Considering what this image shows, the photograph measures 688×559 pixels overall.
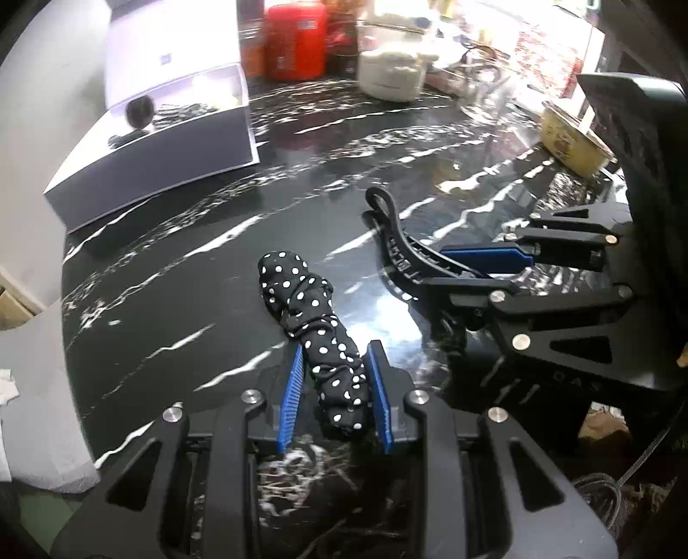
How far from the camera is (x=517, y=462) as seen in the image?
0.146ft

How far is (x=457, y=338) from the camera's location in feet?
0.442

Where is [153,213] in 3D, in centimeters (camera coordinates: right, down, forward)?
(-15.2, -5.2, 17.9)

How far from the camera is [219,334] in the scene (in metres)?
0.131

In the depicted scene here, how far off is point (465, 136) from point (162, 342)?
14.85 inches

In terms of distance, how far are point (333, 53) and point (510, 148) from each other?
33.8 centimetres

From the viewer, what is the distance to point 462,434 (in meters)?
0.060

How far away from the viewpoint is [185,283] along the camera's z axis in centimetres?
14.6

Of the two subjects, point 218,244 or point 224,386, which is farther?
point 218,244

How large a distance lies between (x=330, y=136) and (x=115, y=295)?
24.1 centimetres

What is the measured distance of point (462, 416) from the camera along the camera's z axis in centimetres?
6.7

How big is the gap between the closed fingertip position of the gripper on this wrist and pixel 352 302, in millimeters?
27

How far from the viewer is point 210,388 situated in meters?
0.114

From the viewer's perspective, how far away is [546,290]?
15.5 cm

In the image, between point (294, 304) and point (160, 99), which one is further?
point (160, 99)

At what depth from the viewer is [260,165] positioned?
0.697 feet

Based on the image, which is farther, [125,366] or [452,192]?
[452,192]

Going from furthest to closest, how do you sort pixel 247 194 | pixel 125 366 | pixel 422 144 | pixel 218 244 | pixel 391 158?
pixel 422 144 → pixel 391 158 → pixel 247 194 → pixel 218 244 → pixel 125 366

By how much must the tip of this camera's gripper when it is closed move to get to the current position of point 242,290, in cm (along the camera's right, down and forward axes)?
(-5.3, -2.6, 1.5)

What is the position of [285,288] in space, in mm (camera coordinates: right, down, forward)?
(-24, 6, 127)

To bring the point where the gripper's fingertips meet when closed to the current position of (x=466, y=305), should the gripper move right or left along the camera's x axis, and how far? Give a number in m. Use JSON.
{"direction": "right", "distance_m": 0.061}

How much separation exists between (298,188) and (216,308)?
0.111 metres

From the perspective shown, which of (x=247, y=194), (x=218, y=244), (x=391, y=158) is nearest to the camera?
(x=218, y=244)

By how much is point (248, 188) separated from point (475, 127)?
0.330m

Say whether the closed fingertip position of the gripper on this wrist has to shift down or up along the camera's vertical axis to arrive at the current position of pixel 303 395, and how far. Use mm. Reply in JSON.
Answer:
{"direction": "down", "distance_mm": 23}

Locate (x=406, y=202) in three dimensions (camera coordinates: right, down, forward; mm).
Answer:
(54, -56, 192)

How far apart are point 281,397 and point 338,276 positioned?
0.088 meters
